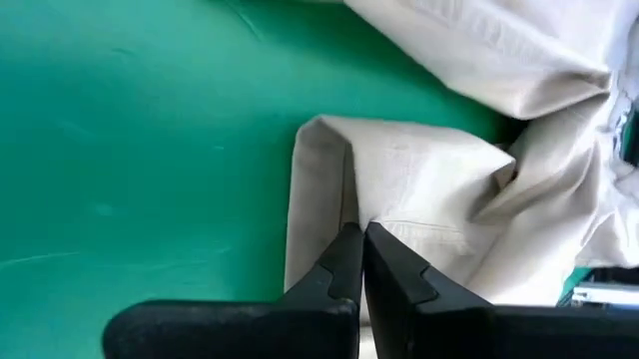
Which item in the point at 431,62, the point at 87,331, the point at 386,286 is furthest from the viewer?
the point at 431,62

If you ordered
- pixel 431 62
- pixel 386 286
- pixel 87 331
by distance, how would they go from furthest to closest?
1. pixel 431 62
2. pixel 87 331
3. pixel 386 286

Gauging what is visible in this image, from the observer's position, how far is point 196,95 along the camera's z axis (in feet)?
0.343

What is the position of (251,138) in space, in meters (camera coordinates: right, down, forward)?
(-0.026, -0.017, 0.119)

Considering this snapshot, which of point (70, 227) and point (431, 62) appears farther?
point (431, 62)

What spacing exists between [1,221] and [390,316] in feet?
0.331

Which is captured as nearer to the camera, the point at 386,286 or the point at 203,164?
the point at 386,286

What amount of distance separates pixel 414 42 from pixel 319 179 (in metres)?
0.070

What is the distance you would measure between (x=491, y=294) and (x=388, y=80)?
13.1 centimetres

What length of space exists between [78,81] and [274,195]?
0.235 ft

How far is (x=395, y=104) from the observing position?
0.159 metres

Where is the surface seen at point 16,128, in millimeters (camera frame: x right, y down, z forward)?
(-77, -14, 81)

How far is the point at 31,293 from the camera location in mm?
90

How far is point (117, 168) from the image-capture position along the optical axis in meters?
0.096

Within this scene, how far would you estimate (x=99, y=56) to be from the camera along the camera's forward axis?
8.8 cm

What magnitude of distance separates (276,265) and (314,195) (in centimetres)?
3.5

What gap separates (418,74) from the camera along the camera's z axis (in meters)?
0.164

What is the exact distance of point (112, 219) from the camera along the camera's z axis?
0.098 m

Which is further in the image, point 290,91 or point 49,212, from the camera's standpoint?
point 290,91

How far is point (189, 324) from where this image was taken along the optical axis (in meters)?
0.035

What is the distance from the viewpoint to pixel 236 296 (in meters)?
0.130

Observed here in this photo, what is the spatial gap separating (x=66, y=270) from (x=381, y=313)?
3.59 inches

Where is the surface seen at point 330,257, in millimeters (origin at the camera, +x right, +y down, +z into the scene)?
(2, 18, 78)
